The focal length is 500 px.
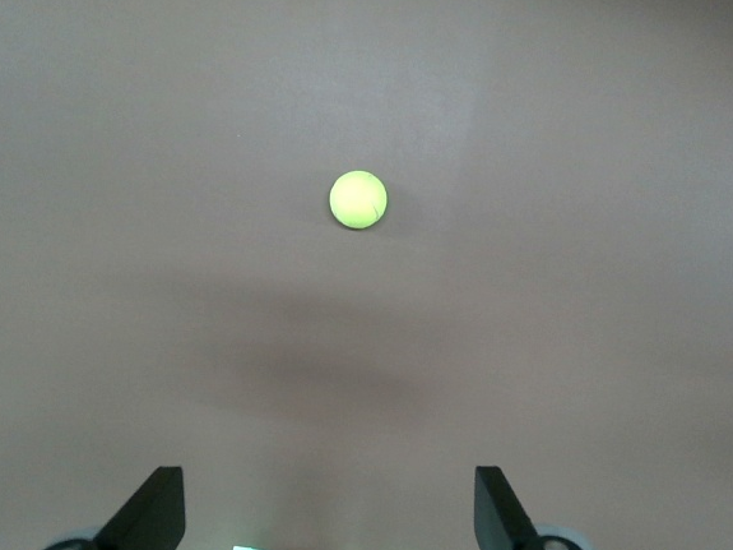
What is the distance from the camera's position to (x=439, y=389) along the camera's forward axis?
2.179 feet

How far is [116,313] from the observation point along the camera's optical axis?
0.632m

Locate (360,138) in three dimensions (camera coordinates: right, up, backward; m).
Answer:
(-0.008, 0.165, -0.604)

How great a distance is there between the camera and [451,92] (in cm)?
59.7

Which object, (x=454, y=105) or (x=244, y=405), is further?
(x=244, y=405)

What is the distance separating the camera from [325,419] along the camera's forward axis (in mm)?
667

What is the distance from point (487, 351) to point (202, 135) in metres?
0.454

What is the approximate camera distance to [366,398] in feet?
2.177

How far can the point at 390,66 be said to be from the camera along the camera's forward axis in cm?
59.0

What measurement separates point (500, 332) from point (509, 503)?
0.549m

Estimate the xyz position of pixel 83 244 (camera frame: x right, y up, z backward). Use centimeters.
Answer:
(-35.6, 3.8, -61.5)

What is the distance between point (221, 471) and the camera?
676 mm

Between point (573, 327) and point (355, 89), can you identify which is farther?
point (573, 327)

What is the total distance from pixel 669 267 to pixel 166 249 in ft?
2.129

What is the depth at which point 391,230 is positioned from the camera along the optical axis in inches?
24.60

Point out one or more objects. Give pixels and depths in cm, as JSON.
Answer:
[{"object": "tennis ball", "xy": [358, 200], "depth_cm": 55.9}]

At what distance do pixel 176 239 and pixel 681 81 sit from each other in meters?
0.649

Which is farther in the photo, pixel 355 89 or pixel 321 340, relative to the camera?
pixel 321 340
